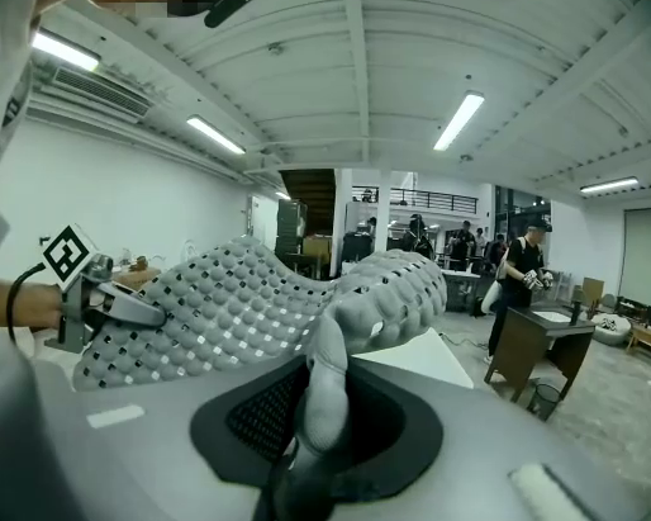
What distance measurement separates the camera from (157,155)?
237.5cm

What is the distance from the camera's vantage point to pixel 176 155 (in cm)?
264.1

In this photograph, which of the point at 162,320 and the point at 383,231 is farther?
the point at 383,231

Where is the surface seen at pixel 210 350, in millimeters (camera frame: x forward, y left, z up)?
(235, 165, -130)

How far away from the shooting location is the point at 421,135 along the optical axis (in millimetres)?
2397

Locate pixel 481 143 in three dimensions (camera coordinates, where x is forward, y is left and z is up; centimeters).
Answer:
(215.2, -235.8, 176.0)

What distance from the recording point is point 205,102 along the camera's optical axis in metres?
1.68

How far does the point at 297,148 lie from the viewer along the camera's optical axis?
3.33m

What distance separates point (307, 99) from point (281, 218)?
2569mm

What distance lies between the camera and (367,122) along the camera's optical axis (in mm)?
2139

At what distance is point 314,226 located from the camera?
529.6 cm

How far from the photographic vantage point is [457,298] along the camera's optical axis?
325.8 cm

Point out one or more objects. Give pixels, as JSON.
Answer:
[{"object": "desk", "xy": [547, 345]}, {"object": "mat", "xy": [327, 358]}]

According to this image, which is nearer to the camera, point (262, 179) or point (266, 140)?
point (266, 140)

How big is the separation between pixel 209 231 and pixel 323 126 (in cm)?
334.3

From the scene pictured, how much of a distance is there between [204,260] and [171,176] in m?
3.95

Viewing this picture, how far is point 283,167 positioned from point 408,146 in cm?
251.7
